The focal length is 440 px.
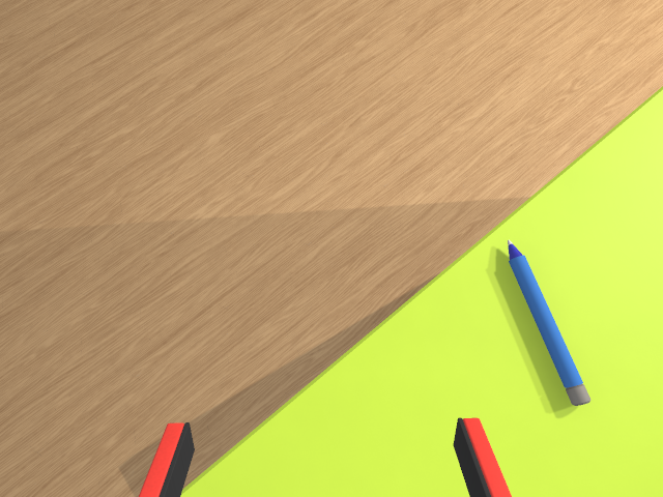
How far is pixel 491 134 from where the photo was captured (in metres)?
1.183

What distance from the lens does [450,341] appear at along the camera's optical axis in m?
0.249

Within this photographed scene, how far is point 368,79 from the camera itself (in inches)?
49.75

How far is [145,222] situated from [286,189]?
0.379m

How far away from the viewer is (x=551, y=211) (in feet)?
0.895

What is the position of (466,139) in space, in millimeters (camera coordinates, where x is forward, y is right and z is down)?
(1181, 367, -297)

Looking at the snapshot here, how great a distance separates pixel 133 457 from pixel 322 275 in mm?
580

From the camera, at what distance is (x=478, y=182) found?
3.728ft

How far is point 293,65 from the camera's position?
129.3 centimetres

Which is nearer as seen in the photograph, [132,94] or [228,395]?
[228,395]

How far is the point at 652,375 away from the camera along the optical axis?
238 mm

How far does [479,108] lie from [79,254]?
1.140 m

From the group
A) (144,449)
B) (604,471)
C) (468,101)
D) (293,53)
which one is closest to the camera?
(604,471)

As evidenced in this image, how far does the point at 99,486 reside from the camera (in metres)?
0.936

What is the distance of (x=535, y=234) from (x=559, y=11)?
4.537 feet

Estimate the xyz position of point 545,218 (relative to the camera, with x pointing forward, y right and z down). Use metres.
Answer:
(0.271, 0.133, -0.018)

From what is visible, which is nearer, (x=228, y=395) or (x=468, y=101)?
(x=228, y=395)

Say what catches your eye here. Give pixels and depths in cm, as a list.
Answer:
- pen [548, 328]: 24.0 cm
